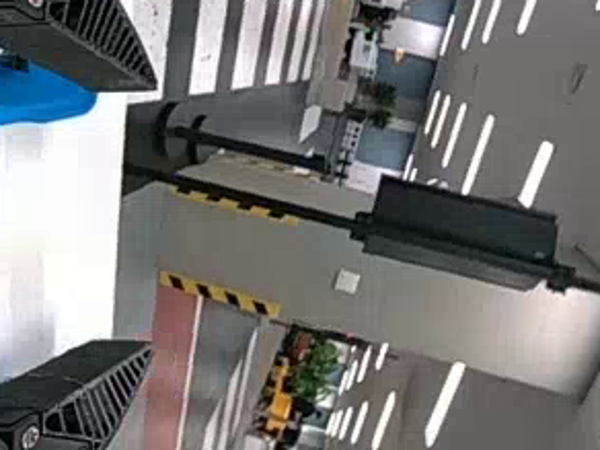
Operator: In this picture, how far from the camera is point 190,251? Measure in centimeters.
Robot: Roughly 276.0 cm.
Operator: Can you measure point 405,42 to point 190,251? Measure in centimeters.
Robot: Roughly 1207.9 cm.
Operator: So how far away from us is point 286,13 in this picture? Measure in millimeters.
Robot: Roughly 4218 mm.
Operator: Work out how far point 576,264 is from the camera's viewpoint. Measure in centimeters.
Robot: Roughly 277.0 cm.
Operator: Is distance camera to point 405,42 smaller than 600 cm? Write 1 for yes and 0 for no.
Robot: 0
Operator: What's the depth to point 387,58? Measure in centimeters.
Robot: Roughly 1302.8 cm.
